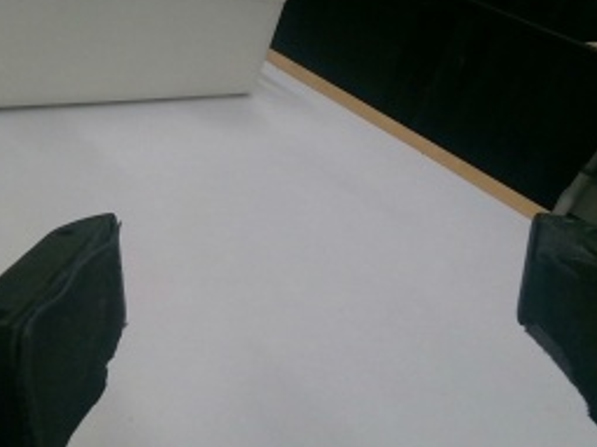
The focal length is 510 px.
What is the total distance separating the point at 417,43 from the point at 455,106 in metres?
0.294

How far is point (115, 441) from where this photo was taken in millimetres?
178

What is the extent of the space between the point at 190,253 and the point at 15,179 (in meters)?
0.109

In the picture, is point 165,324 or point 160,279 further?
point 160,279

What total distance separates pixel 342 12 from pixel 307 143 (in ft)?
4.474

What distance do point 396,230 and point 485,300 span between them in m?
0.074

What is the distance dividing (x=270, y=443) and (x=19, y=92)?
0.277 m

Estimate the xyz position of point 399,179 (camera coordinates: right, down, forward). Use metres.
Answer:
(0.083, -0.038, 0.429)

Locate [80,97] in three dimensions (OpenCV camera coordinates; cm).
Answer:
(-15.8, -9.2, 35.9)

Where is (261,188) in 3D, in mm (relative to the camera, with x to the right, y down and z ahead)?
(-26, -24, 347)

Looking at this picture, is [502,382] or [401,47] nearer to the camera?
[502,382]

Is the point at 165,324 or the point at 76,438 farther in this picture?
the point at 165,324

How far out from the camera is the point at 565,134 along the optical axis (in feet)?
6.427

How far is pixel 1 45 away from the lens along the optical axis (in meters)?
0.299

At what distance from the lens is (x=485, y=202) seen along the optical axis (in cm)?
44.3

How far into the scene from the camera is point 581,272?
82 mm

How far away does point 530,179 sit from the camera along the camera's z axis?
208.6cm

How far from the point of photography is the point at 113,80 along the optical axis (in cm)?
36.8

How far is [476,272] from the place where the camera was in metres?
0.343

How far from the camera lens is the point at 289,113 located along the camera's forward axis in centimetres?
47.3

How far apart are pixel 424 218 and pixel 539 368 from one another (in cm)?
13.5

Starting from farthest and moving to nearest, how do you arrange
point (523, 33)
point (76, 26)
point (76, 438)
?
point (523, 33), point (76, 26), point (76, 438)

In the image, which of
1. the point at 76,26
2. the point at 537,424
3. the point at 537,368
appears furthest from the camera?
the point at 76,26
